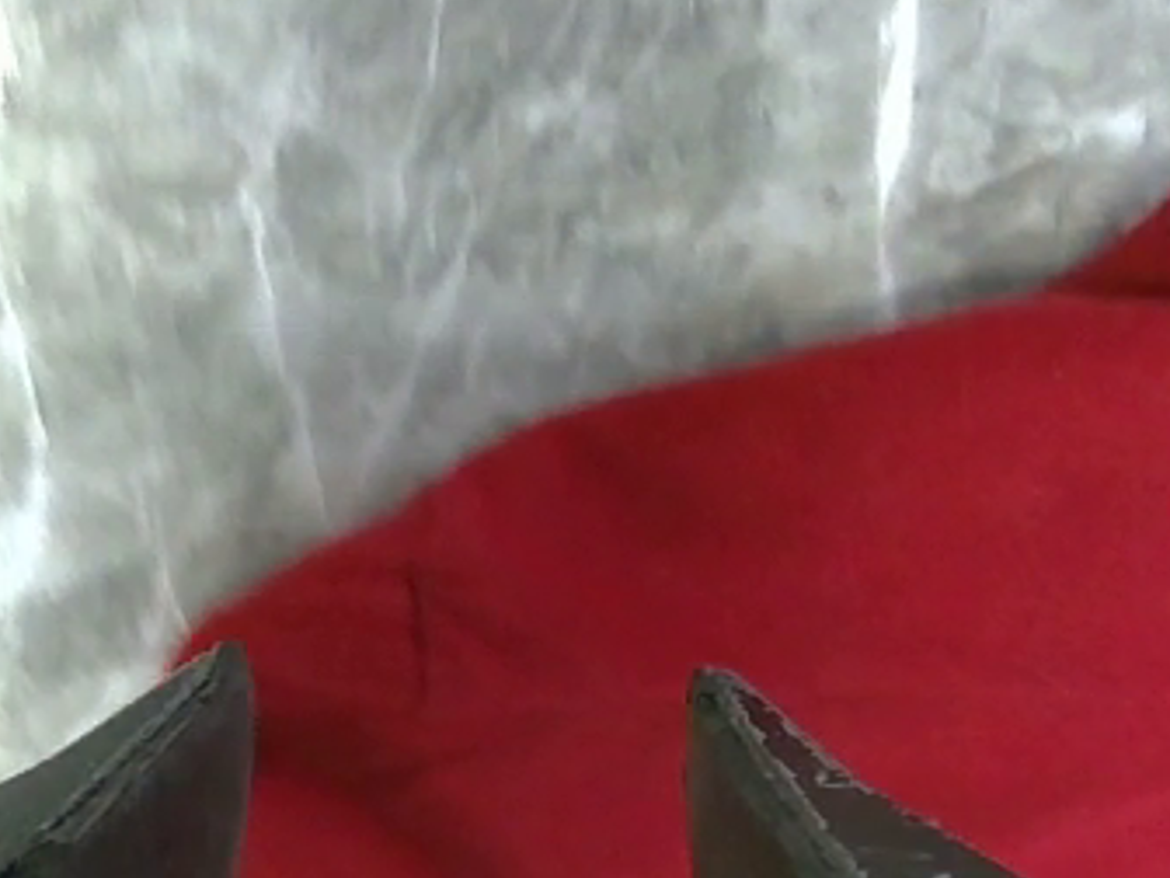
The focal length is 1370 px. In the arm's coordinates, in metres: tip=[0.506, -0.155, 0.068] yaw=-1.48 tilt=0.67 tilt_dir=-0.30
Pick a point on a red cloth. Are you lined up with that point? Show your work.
Red cloth: pixel (1140, 566)
Spot straight below the gripper: (400, 590)
Error right in the image ≈ 0.106 m
Error up in the image ≈ -0.001 m
Image right, in the arm's axes = (cos(yaw), sin(yaw)) = (cos(-1.48), sin(-1.48)) = (0.091, -0.996)
Image up, in the arm's axes = (-sin(yaw), cos(yaw)) = (0.996, 0.091)
Move = error right × image right + error up × image up = 0.106 × (0.091, -0.996) + (-0.001) × (0.996, 0.091) = (0.009, -0.106) m
Goal = tip + move = (0.506, -0.155) + (0.009, -0.106) = (0.515, -0.261) m
Distance to move = √(0.009² + (-0.106)²) = 0.106 m
Lined up (within 0.02 m)? 0.106 ≥ 0.02, so no
